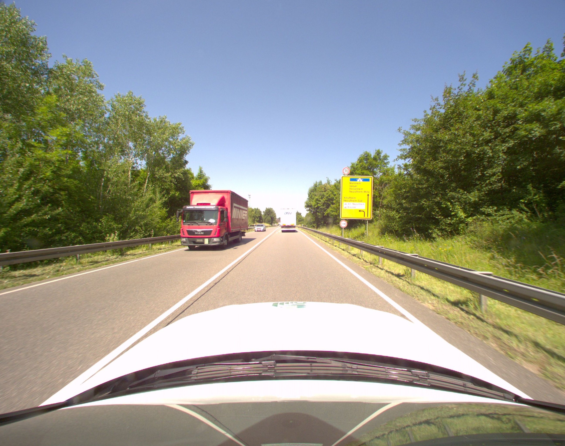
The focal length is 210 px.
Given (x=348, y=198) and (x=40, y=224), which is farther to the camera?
(x=348, y=198)

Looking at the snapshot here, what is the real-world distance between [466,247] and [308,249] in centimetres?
700

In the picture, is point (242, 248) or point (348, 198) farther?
point (348, 198)

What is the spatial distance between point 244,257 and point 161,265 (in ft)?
10.5

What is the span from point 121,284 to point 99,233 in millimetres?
8611

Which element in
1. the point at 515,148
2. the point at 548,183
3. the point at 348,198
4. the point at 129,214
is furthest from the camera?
the point at 348,198

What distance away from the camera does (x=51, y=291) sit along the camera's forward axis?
4848mm

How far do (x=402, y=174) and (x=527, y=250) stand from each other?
815cm

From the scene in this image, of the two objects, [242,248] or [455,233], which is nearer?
[455,233]

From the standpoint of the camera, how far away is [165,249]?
11946 mm

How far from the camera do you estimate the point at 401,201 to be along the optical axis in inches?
477

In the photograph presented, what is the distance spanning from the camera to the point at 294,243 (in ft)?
52.2

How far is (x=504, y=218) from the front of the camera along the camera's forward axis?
9.27m

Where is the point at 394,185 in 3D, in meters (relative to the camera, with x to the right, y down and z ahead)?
(7.51, -2.48, 14.65)

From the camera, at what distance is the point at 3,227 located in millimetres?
7436

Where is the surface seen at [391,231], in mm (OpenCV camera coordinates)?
(7755, 711, 15607)

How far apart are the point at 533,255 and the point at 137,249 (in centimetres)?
1744

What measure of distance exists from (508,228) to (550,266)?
10.2ft

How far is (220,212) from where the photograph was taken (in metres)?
14.0

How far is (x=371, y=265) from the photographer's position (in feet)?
24.0

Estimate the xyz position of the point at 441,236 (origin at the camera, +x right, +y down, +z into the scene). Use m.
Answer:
(7.75, 0.75, 10.53)

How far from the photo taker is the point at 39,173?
8.97 meters

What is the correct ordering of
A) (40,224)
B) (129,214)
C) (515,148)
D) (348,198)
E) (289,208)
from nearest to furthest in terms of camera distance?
1. (515,148)
2. (40,224)
3. (129,214)
4. (348,198)
5. (289,208)
